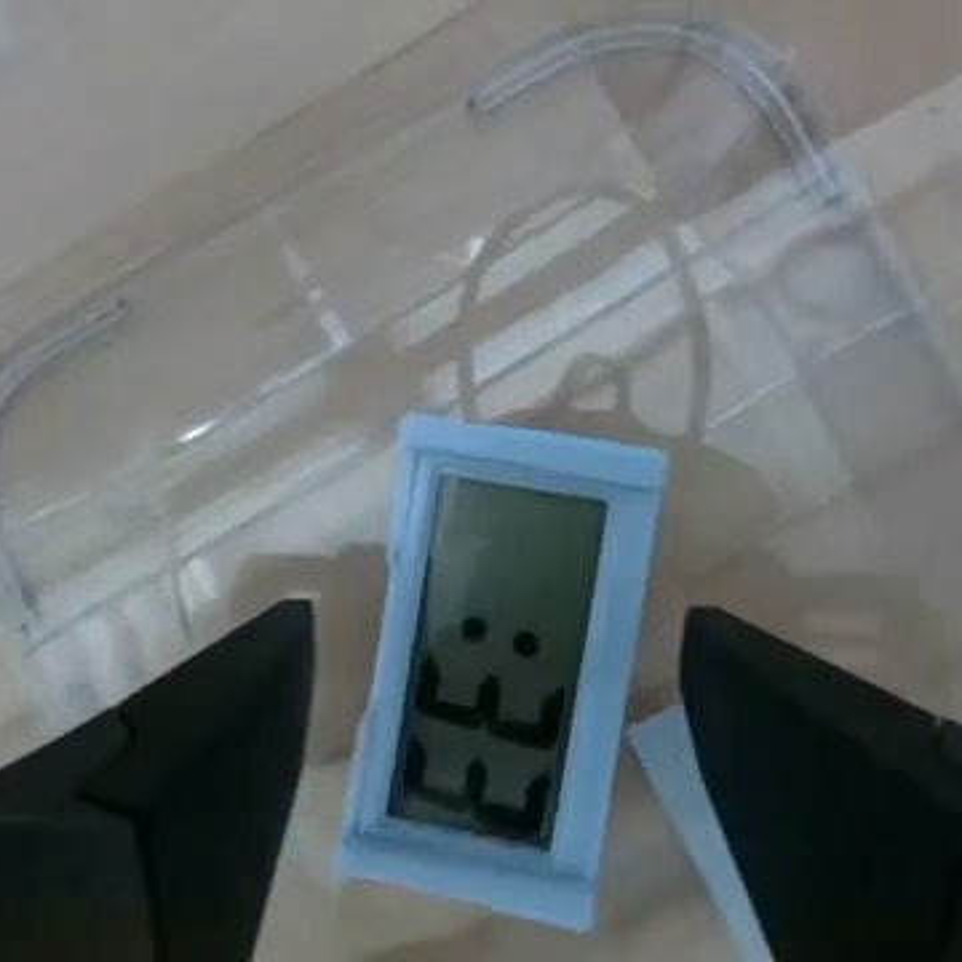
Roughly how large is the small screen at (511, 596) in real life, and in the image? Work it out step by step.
Actual span: about 6.6 cm
Opposite edges: (465, 899), (537, 431)
Span in pixels = sqrt((537 - 465)^2 + (899 - 431)^2) = 474 px
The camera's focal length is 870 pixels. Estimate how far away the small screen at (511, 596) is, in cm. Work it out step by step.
Depth = focal length * actual span / span in pixels = 870 * 6.6 / 474 = 12.1 cm
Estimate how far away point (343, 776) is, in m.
0.14
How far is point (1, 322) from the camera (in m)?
0.14
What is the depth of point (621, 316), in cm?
13.1
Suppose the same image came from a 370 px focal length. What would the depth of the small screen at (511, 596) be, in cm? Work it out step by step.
Depth = focal length * actual span / span in pixels = 370 * 6.6 / 474 = 5.2 cm
